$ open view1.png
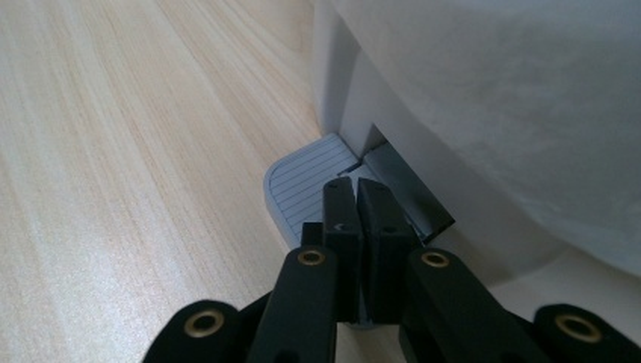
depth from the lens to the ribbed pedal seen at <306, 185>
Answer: Roughly 10.2 centimetres.
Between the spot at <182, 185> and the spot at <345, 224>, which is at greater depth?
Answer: The spot at <182, 185>.
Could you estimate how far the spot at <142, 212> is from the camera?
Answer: Roughly 11.8 centimetres.
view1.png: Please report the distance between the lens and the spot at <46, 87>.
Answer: Roughly 13.9 centimetres.
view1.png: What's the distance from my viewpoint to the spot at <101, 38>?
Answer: Roughly 15.5 centimetres.
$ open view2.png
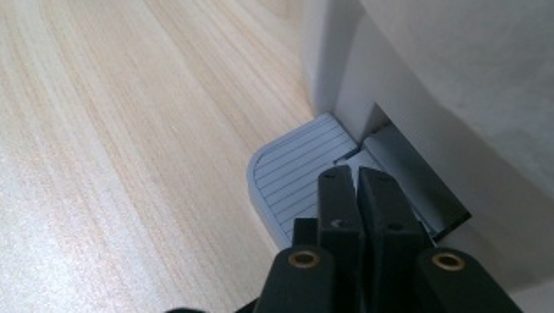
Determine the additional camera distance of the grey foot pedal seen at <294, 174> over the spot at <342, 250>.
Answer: Roughly 4.8 centimetres.
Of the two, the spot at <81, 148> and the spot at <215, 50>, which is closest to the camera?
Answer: The spot at <81, 148>.
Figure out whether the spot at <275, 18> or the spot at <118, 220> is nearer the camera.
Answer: The spot at <118, 220>.
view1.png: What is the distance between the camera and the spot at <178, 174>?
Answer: Roughly 12.7 centimetres.
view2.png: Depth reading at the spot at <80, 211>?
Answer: Roughly 12.1 centimetres.
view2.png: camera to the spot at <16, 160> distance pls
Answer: Roughly 12.8 centimetres.
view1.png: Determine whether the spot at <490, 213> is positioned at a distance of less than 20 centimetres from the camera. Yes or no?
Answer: Yes.
